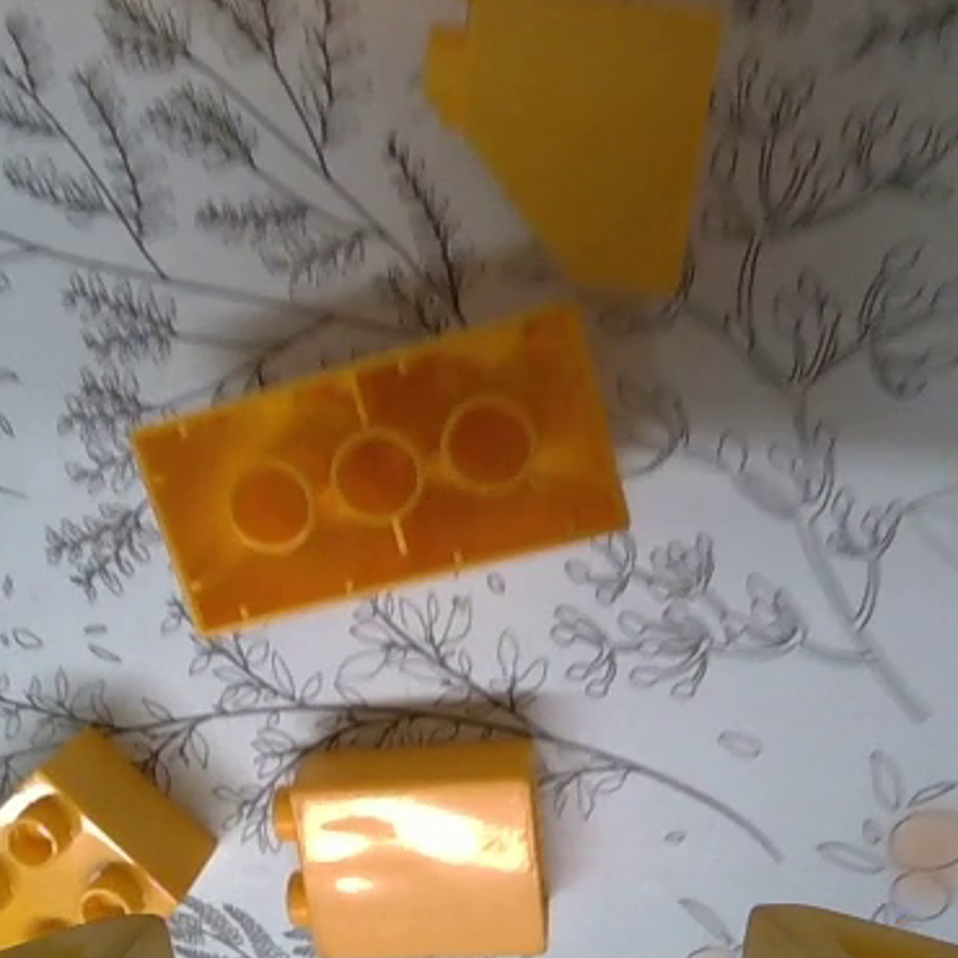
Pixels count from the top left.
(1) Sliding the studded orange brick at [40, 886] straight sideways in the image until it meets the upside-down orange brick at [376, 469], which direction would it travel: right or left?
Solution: right
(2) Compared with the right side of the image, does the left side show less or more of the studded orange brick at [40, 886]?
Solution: more
